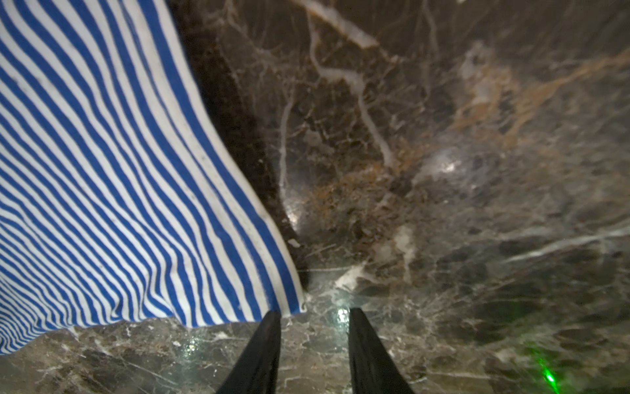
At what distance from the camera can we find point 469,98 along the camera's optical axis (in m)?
0.065

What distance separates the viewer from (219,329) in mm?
136

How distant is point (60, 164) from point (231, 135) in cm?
8.3

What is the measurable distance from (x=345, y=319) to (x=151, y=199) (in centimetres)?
10.6

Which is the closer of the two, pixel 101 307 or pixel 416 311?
pixel 416 311

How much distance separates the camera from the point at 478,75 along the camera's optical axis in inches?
2.47

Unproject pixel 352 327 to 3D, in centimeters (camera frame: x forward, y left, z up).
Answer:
(8.8, -1.5, -4.9)

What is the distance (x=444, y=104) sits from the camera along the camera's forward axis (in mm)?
67

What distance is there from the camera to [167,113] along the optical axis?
0.257 feet

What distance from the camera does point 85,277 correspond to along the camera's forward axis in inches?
5.14

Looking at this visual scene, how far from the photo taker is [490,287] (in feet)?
0.300

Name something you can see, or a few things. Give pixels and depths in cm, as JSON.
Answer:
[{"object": "cloth", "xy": [119, 187], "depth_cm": 9.7}]

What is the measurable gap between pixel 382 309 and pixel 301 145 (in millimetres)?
83

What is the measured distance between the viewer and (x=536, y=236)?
79 millimetres

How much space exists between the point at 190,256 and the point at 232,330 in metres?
0.057

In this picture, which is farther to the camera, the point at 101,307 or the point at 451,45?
the point at 101,307

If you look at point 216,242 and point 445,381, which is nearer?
point 216,242

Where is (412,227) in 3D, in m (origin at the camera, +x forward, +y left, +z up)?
(0.086, -0.038, -0.011)
